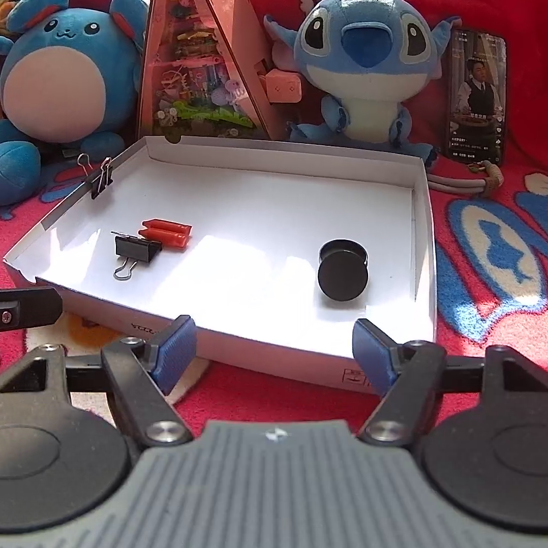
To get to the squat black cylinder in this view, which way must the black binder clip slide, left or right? right
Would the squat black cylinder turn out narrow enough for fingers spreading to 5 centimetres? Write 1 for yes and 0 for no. 1
